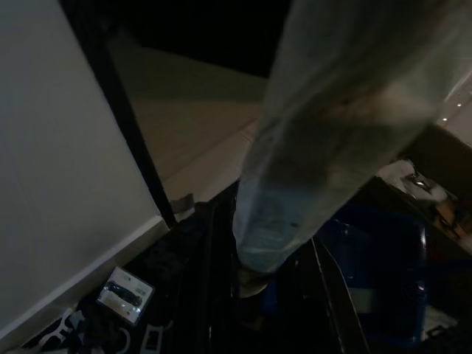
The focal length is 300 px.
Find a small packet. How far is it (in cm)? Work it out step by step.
Pixel: (125, 294)
Edge pixels: (105, 283), (144, 307)
Apparent span = √((144 - 105)² + (307 - 283)²) = 46 px
Actual span ≈ 10.0 cm
Distance = focal length × actual span / apparent span = 300 × 10.0 / 46 = 65.2 cm
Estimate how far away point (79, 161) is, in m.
0.434
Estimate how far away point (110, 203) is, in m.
0.536
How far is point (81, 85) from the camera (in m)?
0.365
